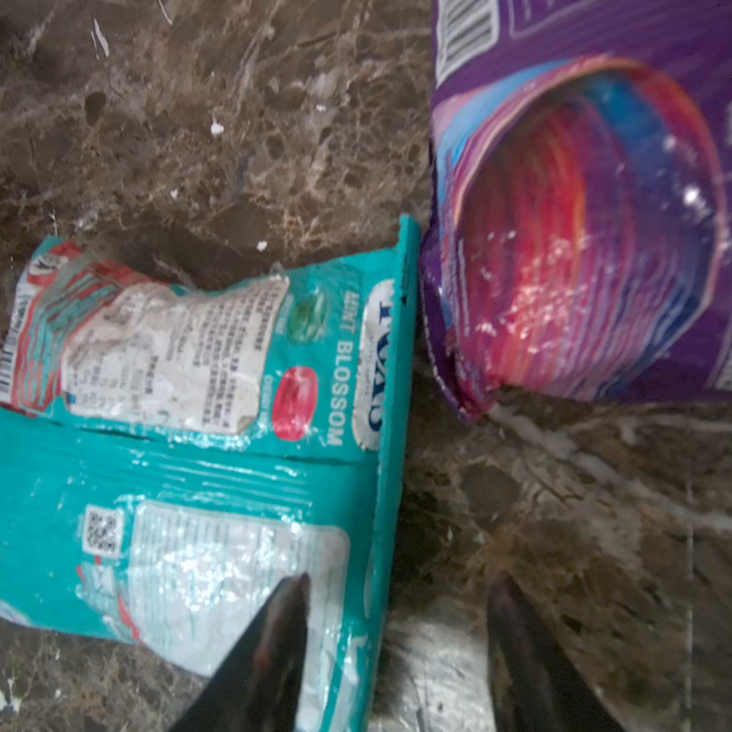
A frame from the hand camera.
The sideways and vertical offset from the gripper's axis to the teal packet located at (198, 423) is 2.1 in left and 1.0 in up.
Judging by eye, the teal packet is 4.3 in from the camera.
